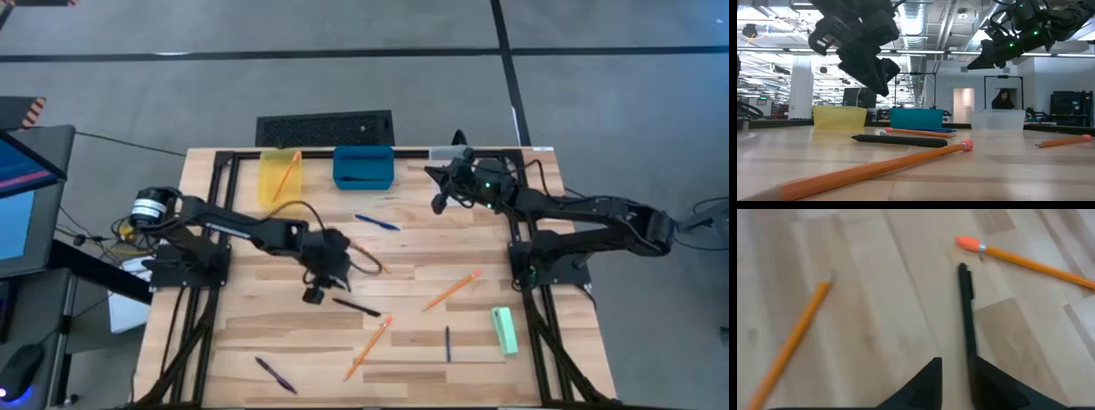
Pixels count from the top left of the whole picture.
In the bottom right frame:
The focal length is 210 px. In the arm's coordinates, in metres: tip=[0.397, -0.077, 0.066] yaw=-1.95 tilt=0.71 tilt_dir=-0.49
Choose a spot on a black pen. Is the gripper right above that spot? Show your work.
Black pen: at (967, 313)
Where the gripper would land: (941, 380)
Gap right in the picture ≈ 0.023 m
Gap up in the picture ≈ 0.058 m
Picture right, in the arm's axes = (cos(yaw), sin(yaw)) = (cos(-1.95), sin(-1.95)) = (-0.370, -0.929)
Picture up, in the arm's axes = (-sin(yaw), cos(yaw)) = (0.929, -0.370)
Move = gap right × picture right + gap up × picture up = 0.023 × (-0.370, -0.929) + 0.058 × (0.929, -0.370) = (0.045, -0.043) m
New position = tip + move = (0.397, -0.077) + (0.045, -0.043) = (0.442, -0.120) m
Distance to move = √(0.045² + (-0.043)²) = 0.062 m
Lined up (within 0.02 m)? 0.062 ≥ 0.02, so no
